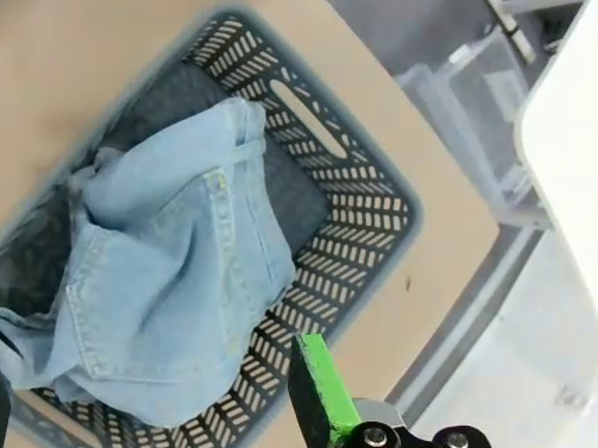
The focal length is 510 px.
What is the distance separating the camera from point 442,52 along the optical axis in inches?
62.63

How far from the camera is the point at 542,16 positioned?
71.04 inches

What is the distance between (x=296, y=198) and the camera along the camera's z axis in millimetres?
465

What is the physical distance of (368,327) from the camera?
517mm

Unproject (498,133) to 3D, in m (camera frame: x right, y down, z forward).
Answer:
(0.726, -0.327, 1.727)

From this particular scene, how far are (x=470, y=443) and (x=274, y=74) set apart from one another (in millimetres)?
301

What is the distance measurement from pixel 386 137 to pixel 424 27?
1222 millimetres

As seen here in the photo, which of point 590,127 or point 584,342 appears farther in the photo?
point 584,342

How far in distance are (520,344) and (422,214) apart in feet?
4.61

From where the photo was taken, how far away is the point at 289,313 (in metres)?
0.40

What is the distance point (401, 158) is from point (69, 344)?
1.210 ft

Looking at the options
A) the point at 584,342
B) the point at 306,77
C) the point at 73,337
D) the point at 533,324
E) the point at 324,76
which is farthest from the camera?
the point at 533,324

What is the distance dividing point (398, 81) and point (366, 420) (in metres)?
1.40

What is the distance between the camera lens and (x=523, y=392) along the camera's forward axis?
141.7cm

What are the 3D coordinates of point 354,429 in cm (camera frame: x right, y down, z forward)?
(1.2, 4.2, 9.9)

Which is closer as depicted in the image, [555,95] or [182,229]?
[182,229]

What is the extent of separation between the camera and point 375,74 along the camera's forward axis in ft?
1.62

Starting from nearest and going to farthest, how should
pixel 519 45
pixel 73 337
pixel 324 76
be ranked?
1. pixel 73 337
2. pixel 324 76
3. pixel 519 45

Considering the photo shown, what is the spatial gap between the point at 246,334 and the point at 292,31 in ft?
0.92

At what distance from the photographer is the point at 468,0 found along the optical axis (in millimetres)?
1615

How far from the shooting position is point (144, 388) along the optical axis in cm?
29.8

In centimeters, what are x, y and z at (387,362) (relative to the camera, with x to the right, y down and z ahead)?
(9.8, 14.9, 53.3)

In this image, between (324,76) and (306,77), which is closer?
(306,77)
